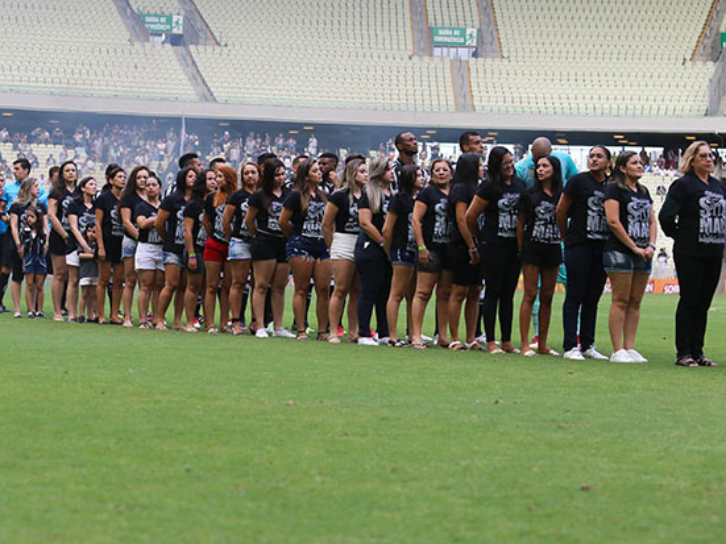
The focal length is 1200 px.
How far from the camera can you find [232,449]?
548 cm

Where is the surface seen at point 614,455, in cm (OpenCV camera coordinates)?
(118, 86, 569)

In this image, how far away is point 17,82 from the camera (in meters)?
45.3

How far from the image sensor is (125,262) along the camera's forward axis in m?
14.7

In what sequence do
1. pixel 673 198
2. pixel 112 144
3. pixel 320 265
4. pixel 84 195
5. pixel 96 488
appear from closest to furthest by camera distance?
pixel 96 488 < pixel 673 198 < pixel 320 265 < pixel 84 195 < pixel 112 144

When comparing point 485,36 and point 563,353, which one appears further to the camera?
point 485,36

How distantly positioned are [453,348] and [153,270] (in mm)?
3997

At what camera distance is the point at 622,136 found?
5065cm

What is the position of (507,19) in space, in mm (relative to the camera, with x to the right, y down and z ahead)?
(6477, -11315, 53570)

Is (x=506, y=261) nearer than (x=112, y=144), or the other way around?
(x=506, y=261)

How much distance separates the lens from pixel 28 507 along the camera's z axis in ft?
13.7

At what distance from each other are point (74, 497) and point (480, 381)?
4.87 m

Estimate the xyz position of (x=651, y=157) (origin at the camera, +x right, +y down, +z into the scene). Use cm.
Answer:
(1198, -477, 5026)

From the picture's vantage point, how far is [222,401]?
716 cm

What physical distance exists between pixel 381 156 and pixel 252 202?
1567 millimetres

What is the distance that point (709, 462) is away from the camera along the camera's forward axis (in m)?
5.55

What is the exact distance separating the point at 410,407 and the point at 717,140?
45.6 metres

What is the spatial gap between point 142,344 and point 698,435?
618 cm

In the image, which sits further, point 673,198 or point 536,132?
point 536,132

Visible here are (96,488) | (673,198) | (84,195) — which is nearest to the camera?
(96,488)

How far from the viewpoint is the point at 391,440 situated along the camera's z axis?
591 cm

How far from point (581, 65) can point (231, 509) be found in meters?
49.2

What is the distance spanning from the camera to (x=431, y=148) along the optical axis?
49.9m
